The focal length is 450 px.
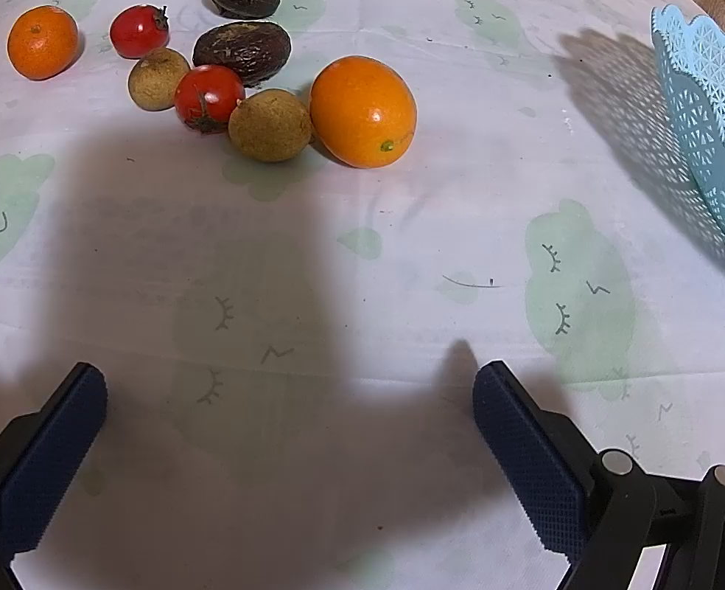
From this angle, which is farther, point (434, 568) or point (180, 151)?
point (180, 151)

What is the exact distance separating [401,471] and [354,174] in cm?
9.7

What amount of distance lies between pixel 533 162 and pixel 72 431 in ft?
0.581

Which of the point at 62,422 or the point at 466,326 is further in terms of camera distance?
the point at 466,326

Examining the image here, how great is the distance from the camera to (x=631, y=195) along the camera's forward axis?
0.167 metres

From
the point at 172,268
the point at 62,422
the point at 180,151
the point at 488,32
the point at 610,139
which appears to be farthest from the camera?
the point at 488,32

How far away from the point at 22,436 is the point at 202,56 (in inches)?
6.03

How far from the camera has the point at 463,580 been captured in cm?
9.6

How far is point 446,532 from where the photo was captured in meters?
0.102

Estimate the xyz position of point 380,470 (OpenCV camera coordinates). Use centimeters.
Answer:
(0.6, 4.4, 10.8)

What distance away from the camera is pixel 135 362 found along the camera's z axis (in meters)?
0.111

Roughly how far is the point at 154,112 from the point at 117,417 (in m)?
0.123

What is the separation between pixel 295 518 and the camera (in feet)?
0.326

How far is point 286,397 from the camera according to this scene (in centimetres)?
11.4

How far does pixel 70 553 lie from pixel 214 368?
0.065m

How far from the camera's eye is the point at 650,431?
0.119m

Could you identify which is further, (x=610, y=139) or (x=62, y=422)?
(x=610, y=139)

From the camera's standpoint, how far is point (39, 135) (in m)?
0.147

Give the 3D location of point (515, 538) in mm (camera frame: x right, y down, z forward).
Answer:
(42, 64, 102)

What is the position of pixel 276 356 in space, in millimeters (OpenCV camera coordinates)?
(-22, 17, 118)

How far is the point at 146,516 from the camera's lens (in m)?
0.093

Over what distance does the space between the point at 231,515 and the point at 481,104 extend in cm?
18.1

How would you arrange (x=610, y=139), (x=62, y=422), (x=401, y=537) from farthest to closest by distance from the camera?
1. (x=610, y=139)
2. (x=401, y=537)
3. (x=62, y=422)
